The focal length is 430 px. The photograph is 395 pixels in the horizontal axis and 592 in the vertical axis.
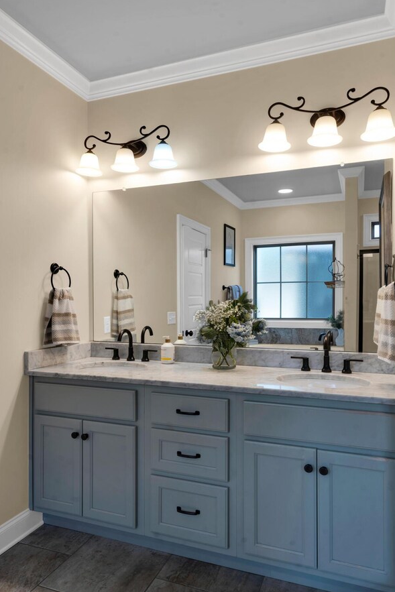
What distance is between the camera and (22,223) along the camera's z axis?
237 cm

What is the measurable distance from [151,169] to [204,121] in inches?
17.9

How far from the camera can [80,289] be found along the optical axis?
9.37ft

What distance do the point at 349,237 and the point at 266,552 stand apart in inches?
63.4

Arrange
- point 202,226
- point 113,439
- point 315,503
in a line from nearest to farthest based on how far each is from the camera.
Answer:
point 315,503 → point 113,439 → point 202,226

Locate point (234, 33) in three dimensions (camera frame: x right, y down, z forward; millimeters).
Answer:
(200, -1423, 2325)

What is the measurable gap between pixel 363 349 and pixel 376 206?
0.76 metres

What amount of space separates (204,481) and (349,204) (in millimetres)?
1624

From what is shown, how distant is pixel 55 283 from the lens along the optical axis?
8.66 ft

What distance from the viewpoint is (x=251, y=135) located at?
8.25 feet

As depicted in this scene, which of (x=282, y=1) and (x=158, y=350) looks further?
(x=158, y=350)

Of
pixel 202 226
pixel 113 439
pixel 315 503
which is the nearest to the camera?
pixel 315 503

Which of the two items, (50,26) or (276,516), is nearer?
(276,516)

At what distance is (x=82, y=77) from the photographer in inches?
109

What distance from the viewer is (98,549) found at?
220 centimetres

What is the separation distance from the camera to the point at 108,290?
288 centimetres

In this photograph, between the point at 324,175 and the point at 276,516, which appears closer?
the point at 276,516

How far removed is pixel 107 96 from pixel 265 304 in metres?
1.73

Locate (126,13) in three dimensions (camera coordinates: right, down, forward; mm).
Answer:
(-357, -1421, 2153)

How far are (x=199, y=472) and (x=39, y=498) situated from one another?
3.29ft

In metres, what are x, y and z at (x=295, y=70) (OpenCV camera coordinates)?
(0.55, -1.26, 2.39)

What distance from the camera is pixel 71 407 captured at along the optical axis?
7.61 ft

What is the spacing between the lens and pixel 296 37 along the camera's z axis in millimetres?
2334
